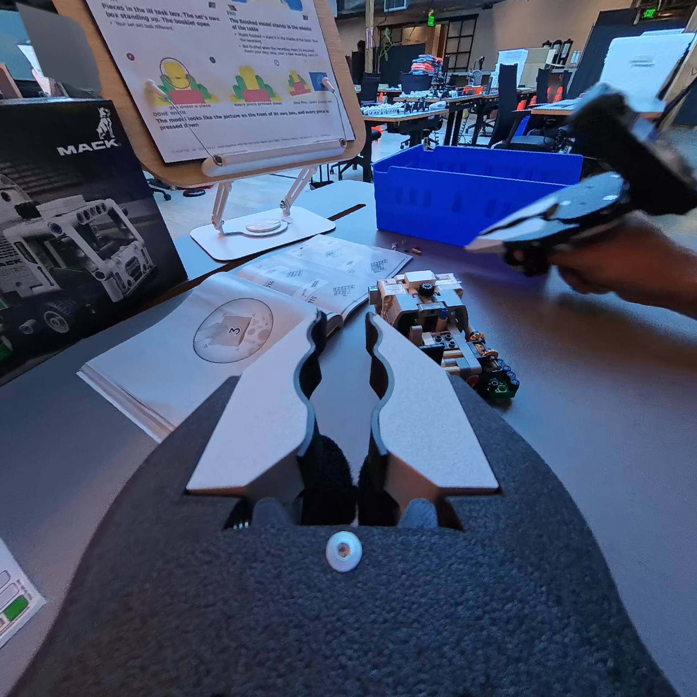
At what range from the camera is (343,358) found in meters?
0.284

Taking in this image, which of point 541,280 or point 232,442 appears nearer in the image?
point 232,442

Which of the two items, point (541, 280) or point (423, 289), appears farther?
point (541, 280)

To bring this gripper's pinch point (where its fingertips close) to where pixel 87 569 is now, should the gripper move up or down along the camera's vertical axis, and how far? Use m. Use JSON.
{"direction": "down", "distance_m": 0.053}

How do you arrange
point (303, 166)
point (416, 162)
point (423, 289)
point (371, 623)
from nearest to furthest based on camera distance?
point (371, 623) < point (423, 289) < point (303, 166) < point (416, 162)

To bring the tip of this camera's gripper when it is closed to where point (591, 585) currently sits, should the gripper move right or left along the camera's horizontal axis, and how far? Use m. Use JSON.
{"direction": "right", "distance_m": 0.041}

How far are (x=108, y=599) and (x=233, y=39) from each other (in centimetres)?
52.8

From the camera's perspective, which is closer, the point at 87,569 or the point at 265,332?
the point at 87,569

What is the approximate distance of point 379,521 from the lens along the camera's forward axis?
178mm

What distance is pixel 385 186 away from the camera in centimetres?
46.5

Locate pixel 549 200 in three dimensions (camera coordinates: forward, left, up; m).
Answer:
(0.326, -0.224, 0.165)

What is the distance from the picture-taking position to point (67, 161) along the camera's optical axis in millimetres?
262

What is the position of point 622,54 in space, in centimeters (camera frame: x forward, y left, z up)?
(259.9, -243.8, 260.9)

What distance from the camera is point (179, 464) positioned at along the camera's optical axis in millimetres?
68

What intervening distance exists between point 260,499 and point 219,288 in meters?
0.325

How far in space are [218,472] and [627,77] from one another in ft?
14.347

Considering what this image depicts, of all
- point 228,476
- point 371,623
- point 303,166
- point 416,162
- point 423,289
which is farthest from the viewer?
point 416,162

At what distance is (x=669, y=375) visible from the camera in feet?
0.854

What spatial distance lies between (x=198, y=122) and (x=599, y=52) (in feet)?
22.527

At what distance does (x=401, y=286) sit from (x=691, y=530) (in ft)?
0.790

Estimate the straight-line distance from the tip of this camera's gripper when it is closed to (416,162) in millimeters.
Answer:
572

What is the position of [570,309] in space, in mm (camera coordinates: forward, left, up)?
(338, -256, 45)

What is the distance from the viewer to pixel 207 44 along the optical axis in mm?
340

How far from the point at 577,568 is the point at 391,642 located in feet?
0.118

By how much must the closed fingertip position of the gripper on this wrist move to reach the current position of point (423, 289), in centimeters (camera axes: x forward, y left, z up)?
(8.9, -6.2, 3.4)

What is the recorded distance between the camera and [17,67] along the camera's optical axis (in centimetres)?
321.2

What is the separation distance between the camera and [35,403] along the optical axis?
0.823ft
